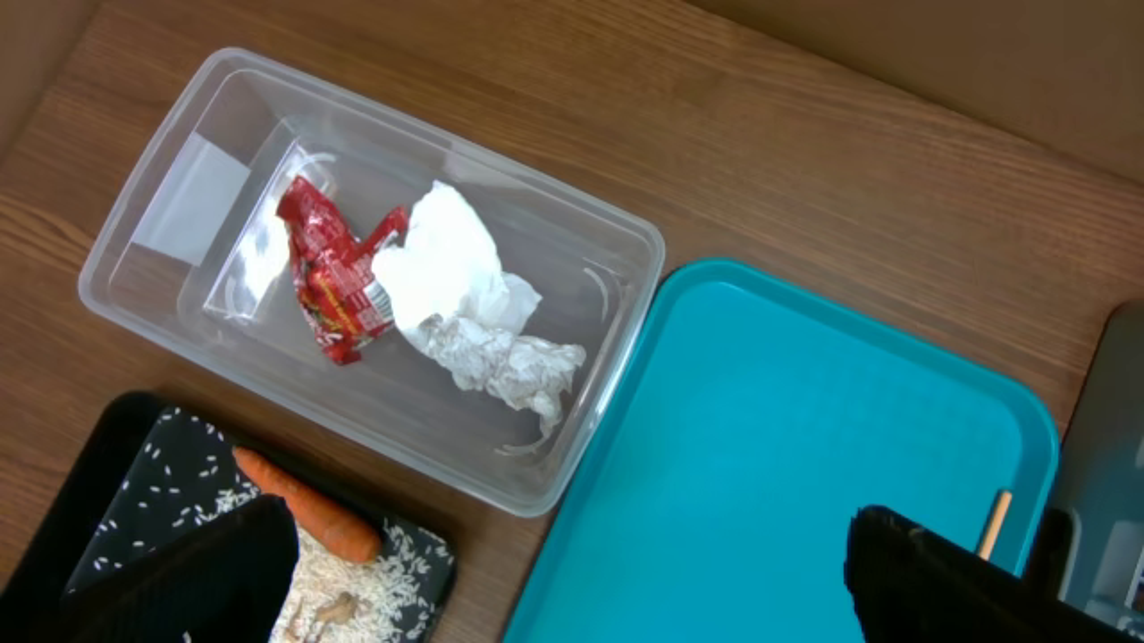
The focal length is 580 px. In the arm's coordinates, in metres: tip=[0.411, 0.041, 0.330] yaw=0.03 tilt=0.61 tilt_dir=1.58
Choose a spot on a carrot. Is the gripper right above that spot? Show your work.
Carrot: pixel (340, 529)
Where the gripper would land: (567, 445)
Gap right in the picture ≈ -0.155 m
Gap up in the picture ≈ -0.061 m
Picture right, in the arm's axes = (cos(yaw), sin(yaw)) = (cos(0.03), sin(0.03)) = (1.000, 0.030)
Picture up, in the arm's axes = (-sin(yaw), cos(yaw)) = (-0.030, 1.000)
Move = gap right * picture right + gap up * picture up = -0.155 * (1.000, 0.030) + (-0.061) * (-0.030, 1.000) = (-0.153, -0.066) m
Goal = tip + move = (0.411, 0.041) + (-0.153, -0.066) = (0.258, -0.025) m
Length of the move = sqrt((-0.153)^2 + (-0.066)^2) = 0.167 m
Lined up (within 0.02 m)? 0.167 >= 0.02, so no
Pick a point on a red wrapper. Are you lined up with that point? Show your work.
Red wrapper: pixel (344, 297)
Where the gripper would land: (567, 445)
Gap right in the picture ≈ -0.158 m
Gap up in the picture ≈ 0.099 m
Picture right, in the arm's axes = (cos(yaw), sin(yaw)) = (cos(0.03), sin(0.03)) = (1.000, 0.030)
Picture up, in the arm's axes = (-sin(yaw), cos(yaw)) = (-0.030, 1.000)
Move = gap right * picture right + gap up * picture up = -0.158 * (1.000, 0.030) + 0.099 * (-0.030, 1.000) = (-0.161, 0.094) m
Goal = tip + move = (0.411, 0.041) + (-0.161, 0.094) = (0.250, 0.135) m
Length of the move = sqrt((-0.161)^2 + 0.094^2) = 0.186 m
Lined up (within 0.02 m)? 0.186 >= 0.02, so no
